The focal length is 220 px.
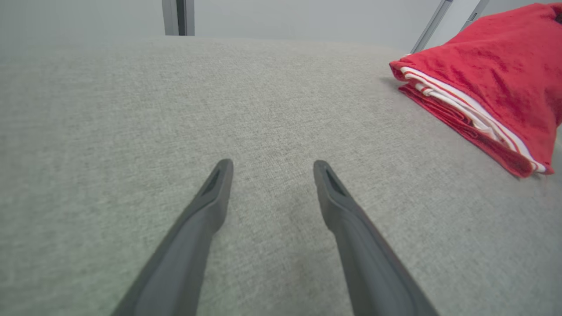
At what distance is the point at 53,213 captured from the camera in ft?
0.281

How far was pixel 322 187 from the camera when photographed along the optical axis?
0.298 ft

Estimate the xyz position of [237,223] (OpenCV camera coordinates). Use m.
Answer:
(-0.020, 0.033, 0.099)

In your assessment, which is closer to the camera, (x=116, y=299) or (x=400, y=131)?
(x=116, y=299)

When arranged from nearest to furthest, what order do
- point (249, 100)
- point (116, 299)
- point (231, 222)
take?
point (116, 299) → point (231, 222) → point (249, 100)

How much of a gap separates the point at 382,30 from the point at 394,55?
657 millimetres

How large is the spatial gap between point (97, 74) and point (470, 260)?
0.275 m

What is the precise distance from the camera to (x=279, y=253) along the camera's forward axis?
3.70 inches

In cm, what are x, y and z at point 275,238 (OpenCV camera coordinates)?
(-0.2, 4.0, 9.8)

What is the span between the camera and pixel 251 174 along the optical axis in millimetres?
119

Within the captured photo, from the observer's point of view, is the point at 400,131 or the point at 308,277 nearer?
the point at 308,277

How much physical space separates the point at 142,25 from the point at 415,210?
1.976ft

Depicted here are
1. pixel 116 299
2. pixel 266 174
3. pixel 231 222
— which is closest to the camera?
pixel 116 299

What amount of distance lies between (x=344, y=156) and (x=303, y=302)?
88 mm

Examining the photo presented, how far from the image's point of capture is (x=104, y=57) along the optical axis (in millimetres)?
176

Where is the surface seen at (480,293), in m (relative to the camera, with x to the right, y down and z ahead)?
(0.102, 0.073, 0.103)

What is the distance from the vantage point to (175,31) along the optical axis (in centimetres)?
51.8

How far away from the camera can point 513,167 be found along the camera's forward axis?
182 millimetres

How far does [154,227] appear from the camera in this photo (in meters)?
0.090

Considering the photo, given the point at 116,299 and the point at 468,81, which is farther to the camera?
the point at 468,81

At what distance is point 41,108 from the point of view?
0.126m

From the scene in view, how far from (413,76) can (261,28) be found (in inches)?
20.13

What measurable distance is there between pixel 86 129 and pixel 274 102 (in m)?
0.120
